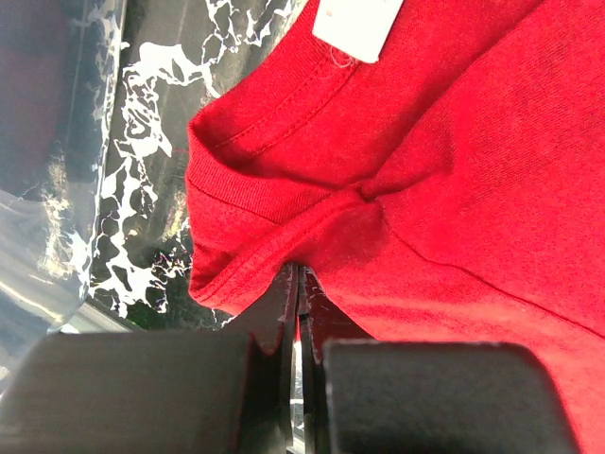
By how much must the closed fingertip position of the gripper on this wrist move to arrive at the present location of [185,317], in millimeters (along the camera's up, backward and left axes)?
(-28, -51, 62)

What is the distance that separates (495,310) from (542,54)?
85mm

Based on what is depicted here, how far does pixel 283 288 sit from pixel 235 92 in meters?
0.067

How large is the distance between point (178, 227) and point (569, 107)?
152mm

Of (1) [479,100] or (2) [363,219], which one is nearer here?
(1) [479,100]

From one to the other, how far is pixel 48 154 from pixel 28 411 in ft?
0.522

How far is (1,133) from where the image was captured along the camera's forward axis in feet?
0.473

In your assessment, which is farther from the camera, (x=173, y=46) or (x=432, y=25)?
(x=173, y=46)

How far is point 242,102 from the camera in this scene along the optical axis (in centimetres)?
12.4

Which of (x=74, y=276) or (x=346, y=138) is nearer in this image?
(x=346, y=138)

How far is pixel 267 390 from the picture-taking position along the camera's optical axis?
1.89 inches

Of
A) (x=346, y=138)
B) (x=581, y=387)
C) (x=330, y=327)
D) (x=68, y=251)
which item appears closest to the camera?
(x=330, y=327)

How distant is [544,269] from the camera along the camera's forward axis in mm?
121

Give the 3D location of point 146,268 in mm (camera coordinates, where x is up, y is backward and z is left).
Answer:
(-20, -190, 82)

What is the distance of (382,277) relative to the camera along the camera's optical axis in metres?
0.137

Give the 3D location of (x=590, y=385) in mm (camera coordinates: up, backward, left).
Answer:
(-60, -142, -111)

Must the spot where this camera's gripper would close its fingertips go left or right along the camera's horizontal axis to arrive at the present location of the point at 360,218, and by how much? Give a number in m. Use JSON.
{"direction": "right", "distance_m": 0.022}

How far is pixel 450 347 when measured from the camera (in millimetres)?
34

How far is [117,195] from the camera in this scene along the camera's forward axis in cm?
17.2

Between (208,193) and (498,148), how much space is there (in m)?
0.098

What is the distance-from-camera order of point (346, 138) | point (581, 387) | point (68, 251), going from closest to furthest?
point (346, 138) < point (581, 387) < point (68, 251)

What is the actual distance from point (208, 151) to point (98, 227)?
9.5cm

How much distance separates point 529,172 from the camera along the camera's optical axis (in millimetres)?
109

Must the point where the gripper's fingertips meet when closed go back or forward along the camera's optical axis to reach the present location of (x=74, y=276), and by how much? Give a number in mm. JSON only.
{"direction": "forward", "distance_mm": 55}

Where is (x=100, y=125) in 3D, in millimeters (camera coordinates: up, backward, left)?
(43, -148, 83)

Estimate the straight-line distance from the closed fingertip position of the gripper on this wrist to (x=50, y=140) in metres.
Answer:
0.118

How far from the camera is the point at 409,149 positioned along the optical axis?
0.118 meters
